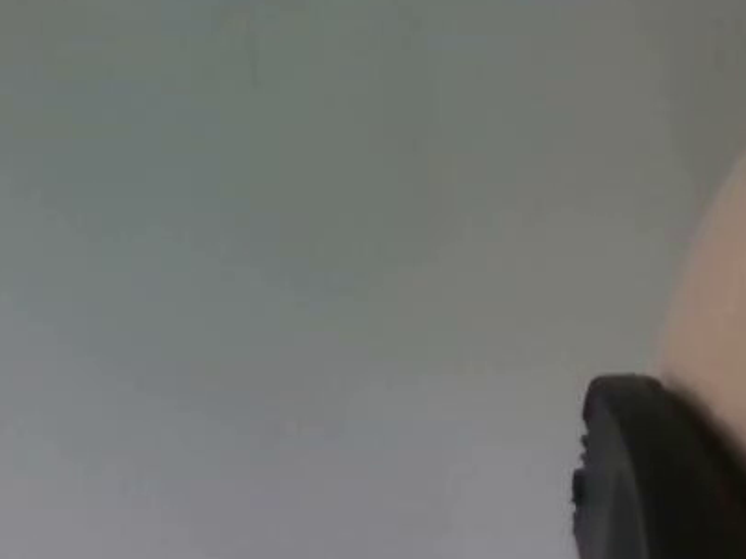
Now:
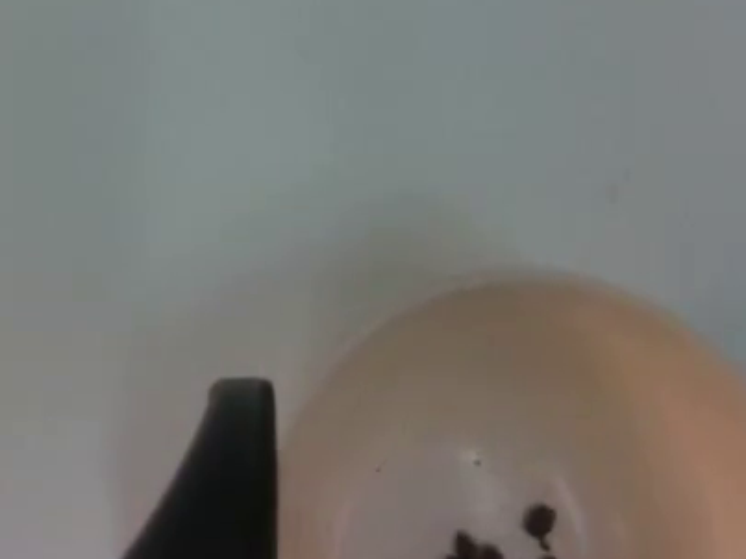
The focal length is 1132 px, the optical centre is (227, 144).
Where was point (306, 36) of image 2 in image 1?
out of view
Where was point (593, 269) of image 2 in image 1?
out of view
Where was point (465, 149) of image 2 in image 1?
out of view
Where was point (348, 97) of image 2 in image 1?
out of view
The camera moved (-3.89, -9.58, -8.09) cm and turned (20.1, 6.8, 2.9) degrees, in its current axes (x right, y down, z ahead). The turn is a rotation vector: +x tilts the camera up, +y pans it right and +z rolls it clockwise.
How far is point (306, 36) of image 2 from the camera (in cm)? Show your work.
In image 1: out of view, so can't triangulate
Depth by eye ~ 37.1 cm
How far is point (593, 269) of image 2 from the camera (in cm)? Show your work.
In image 1: out of view, so can't triangulate
Depth by eye ~ 36.6 cm
